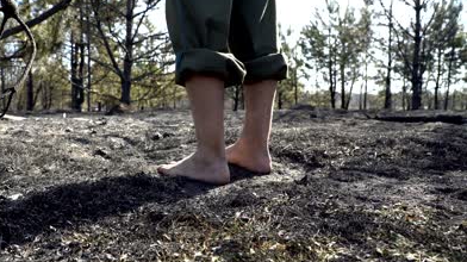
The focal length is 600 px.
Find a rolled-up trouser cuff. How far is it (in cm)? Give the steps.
Pixel: (209, 66)
Endpoints: (176, 62), (246, 72)
Span in the image = sqrt((246 - 176)^2 + (72 - 62)^2) = 71 px
True span ≈ 19.0 cm
Depth = focal length * true span / span in the image = 600 * 19.0 / 71 = 160.6 cm
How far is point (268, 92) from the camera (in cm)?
179.8
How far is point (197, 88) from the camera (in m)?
1.652
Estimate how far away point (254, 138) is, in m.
1.806
